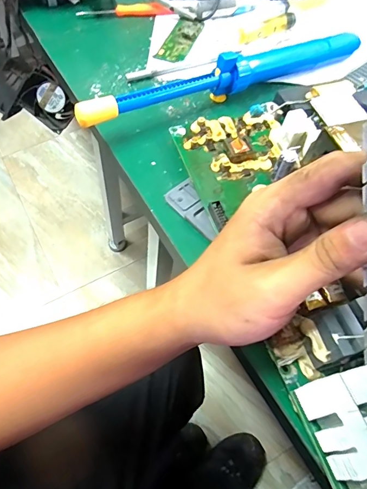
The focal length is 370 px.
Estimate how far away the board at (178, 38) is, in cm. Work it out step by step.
Endpoints: (153, 56), (203, 23)
Actual size ≈ 6.7 cm
Size in the image = √((203 - 153)² + (56 - 23)²) = 60 px
Distance from the camera = focal length × actual size / size in the image = 370 × 6.7 / 60 = 41.3 cm
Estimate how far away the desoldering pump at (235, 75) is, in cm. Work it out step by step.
Endpoints: (75, 116), (357, 37)
Actual size ≈ 27.3 cm
Size in the image = √((357 - 75)² + (116 - 37)²) = 293 px
Distance from the camera = focal length × actual size / size in the image = 370 × 27.3 / 293 = 34.5 cm
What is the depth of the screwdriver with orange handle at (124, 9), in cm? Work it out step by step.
Endpoints: (76, 13), (169, 8)
Actual size ≈ 11.3 cm
Size in the image = √((169 - 76)² + (13 - 8)²) = 93 px
Distance from the camera = focal length × actual size / size in the image = 370 × 11.3 / 93 = 45.0 cm
